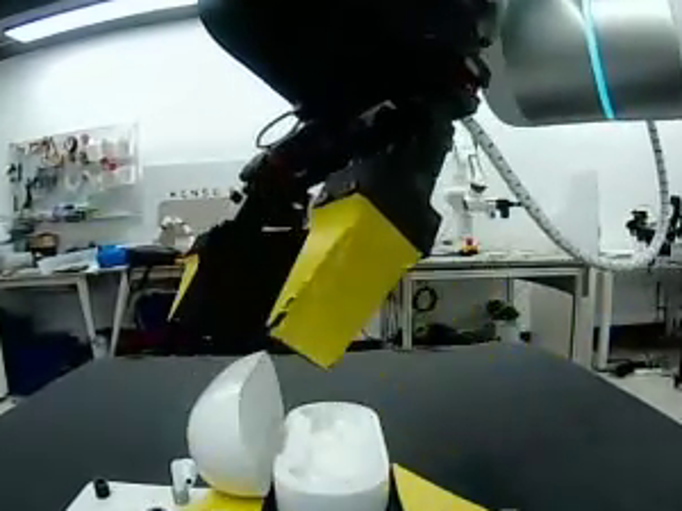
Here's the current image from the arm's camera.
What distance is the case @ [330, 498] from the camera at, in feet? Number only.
0.3
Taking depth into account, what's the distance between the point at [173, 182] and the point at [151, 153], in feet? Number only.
0.9
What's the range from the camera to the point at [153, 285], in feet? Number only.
8.5
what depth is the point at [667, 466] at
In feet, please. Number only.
0.9
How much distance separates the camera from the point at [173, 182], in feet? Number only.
9.9
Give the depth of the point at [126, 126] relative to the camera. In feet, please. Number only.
9.8
